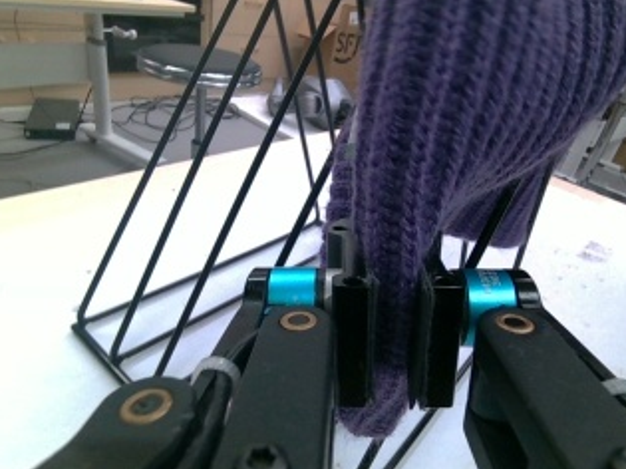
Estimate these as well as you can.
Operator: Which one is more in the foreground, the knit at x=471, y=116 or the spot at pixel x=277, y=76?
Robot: knit at x=471, y=116
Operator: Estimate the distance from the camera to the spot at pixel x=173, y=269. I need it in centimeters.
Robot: 28.1
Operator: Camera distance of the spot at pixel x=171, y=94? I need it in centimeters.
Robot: 263.8
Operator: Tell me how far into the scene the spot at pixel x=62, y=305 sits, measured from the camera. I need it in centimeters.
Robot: 24.1
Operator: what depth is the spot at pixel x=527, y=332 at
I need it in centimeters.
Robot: 6.6
